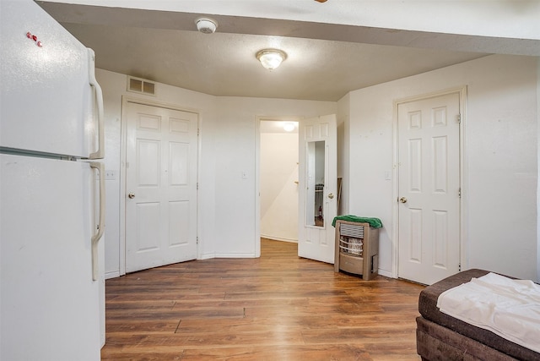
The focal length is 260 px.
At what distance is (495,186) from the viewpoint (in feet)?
7.76

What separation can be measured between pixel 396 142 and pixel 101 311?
3.16 m

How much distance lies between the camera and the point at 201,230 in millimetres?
3676

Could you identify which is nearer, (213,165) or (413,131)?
(413,131)

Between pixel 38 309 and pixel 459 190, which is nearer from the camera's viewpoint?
pixel 38 309

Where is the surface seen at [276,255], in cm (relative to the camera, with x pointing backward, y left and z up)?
(-393, -10, -114)

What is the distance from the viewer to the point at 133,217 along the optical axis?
10.3ft

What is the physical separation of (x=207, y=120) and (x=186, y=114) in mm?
296

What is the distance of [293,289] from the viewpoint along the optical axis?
2650mm

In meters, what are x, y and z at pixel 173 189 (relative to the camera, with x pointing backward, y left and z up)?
(-3.45, 1.28, -0.12)

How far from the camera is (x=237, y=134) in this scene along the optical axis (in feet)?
12.4

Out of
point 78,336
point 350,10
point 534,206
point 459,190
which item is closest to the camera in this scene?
point 78,336

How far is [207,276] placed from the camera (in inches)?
117

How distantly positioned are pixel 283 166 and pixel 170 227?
2549 millimetres

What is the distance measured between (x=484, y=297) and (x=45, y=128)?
2.11 metres

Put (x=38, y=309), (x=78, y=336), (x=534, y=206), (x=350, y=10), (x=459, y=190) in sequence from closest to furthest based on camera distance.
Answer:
(x=38, y=309)
(x=78, y=336)
(x=350, y=10)
(x=534, y=206)
(x=459, y=190)

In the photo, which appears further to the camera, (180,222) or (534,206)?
(180,222)

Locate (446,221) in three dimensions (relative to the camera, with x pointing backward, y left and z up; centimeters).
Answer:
(-267, -182, -43)

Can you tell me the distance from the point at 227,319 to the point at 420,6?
8.36 ft

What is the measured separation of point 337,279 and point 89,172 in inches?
105

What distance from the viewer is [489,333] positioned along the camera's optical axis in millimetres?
1260

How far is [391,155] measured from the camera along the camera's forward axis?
120 inches

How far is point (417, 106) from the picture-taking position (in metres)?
2.87
